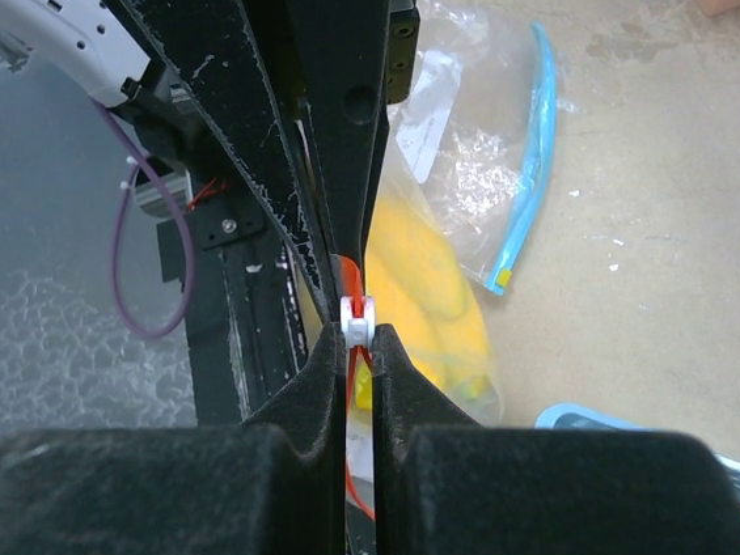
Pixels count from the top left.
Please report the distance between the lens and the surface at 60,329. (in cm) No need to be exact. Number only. 52
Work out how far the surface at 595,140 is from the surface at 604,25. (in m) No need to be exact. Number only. 0.12
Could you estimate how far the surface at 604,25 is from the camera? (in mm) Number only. 477
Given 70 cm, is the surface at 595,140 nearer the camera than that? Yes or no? yes
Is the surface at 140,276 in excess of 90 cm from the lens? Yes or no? no
